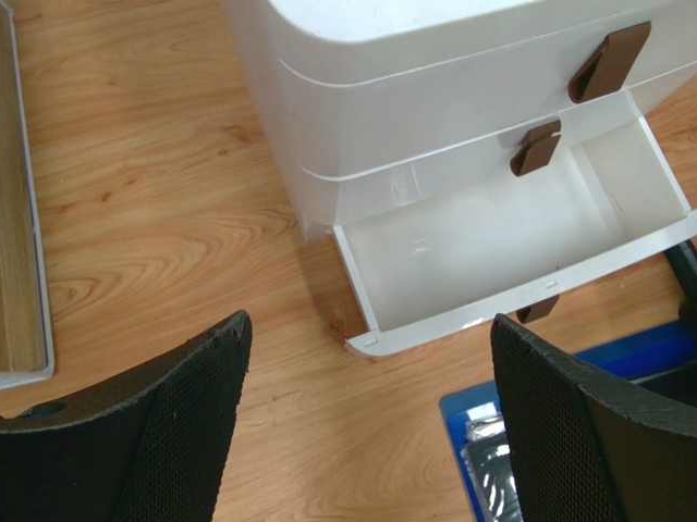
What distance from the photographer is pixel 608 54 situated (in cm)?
18.3

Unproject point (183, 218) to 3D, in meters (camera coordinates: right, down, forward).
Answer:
(-0.128, -0.033, 0.373)

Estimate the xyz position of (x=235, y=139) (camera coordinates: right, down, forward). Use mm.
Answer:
(-92, -99, 390)

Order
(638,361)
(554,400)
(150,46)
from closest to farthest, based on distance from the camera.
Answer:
(554,400) < (638,361) < (150,46)

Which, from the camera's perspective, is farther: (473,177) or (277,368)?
(277,368)

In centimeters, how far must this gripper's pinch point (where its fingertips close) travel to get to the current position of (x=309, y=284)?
22.0

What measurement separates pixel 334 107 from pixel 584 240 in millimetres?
298

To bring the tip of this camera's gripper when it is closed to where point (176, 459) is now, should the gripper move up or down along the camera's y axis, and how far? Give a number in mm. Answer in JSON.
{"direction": "down", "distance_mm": 20}

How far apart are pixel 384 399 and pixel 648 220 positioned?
24.4 cm

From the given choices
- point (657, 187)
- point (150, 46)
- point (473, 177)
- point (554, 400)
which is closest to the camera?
point (554, 400)

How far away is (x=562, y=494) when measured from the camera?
0.089m

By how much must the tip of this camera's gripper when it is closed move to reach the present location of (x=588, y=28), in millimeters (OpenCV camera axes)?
(81, -105, 17)

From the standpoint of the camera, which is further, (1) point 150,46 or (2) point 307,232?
(1) point 150,46

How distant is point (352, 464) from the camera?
33.8 cm

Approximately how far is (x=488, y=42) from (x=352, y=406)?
26.8 cm

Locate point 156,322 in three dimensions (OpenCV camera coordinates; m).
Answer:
(-0.142, 0.046, 0.354)

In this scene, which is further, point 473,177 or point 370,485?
point 370,485

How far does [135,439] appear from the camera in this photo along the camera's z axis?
78mm

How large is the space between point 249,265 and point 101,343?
11.9 cm

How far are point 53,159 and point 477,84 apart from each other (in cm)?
34.5

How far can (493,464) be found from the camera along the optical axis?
33.8 cm

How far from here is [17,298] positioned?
13.45 inches

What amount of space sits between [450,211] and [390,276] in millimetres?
74

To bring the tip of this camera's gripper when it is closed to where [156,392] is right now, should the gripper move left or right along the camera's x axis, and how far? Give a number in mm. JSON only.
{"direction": "left", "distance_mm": 42}

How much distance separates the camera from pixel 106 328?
352mm

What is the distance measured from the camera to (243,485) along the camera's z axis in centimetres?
33.1

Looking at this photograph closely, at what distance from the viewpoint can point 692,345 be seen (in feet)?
1.196
